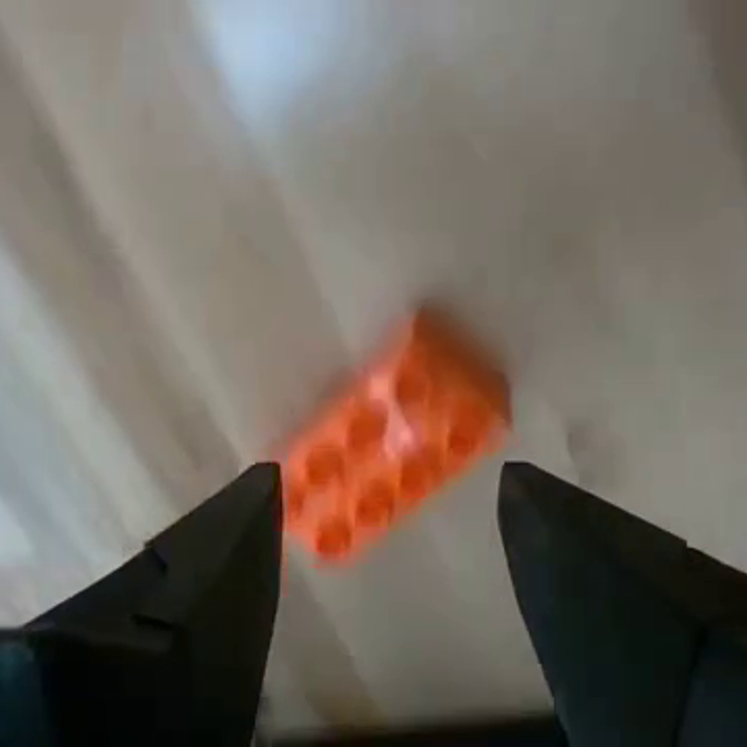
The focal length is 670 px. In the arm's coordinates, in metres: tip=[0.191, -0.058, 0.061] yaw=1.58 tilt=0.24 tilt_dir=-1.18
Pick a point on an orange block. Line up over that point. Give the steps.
Orange block: pixel (397, 434)
Where the gripper would land: (423, 363)
Gap right in the picture ≈ -0.005 m
Gap up in the picture ≈ -0.018 m
Picture right, in the arm's axes = (cos(yaw), sin(yaw)) = (cos(1.58), sin(1.58)) = (-0.009, 1.000)
Picture up, in the arm's axes = (-sin(yaw), cos(yaw)) = (-1.000, -0.009)
Move = gap right * picture right + gap up * picture up = -0.005 * (-0.009, 1.000) + (-0.018) * (-1.000, -0.009) = (0.018, -0.005) m
Goal = tip + move = (0.191, -0.058) + (0.018, -0.005) = (0.209, -0.063) m
Length of the move = sqrt(0.018^2 + (-0.005)^2) = 0.019 m
Already lined up (within 0.02 m)? 0.019 < 0.02, so yes
